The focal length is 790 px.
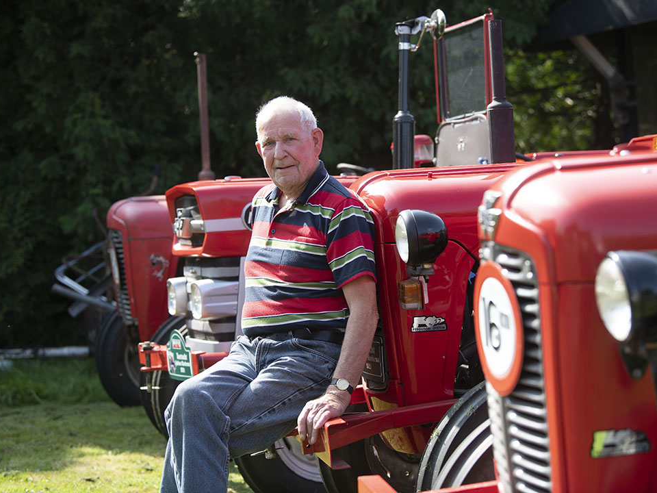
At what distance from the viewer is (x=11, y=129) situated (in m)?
8.25

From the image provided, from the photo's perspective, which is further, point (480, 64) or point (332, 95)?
point (332, 95)

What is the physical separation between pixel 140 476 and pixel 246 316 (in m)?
1.88

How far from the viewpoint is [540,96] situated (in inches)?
460

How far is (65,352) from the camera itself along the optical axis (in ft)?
25.1

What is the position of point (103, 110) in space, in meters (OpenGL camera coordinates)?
(-2.26, 1.36, -7.92)

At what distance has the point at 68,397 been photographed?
21.4 feet

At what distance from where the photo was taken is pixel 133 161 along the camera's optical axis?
328 inches

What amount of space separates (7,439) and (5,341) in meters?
3.17

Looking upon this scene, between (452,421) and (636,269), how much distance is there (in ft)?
3.49

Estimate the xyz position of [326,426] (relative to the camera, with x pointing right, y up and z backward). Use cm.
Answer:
(-1, -56, -245)

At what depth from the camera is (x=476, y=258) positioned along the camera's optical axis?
282 centimetres

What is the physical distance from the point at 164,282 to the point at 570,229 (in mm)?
4357

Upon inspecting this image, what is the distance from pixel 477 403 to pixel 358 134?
248 inches

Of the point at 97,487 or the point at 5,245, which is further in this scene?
the point at 5,245

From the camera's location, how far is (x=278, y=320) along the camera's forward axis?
2.68m

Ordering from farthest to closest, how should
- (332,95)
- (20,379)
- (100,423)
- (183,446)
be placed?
(332,95) > (20,379) > (100,423) > (183,446)

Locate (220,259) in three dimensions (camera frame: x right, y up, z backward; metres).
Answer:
(-0.55, -0.07, -4.05)

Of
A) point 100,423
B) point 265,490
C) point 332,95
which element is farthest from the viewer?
point 332,95

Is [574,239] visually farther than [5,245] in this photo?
No

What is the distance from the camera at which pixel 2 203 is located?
311 inches

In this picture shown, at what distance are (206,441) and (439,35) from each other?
253cm

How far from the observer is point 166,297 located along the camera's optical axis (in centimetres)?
554
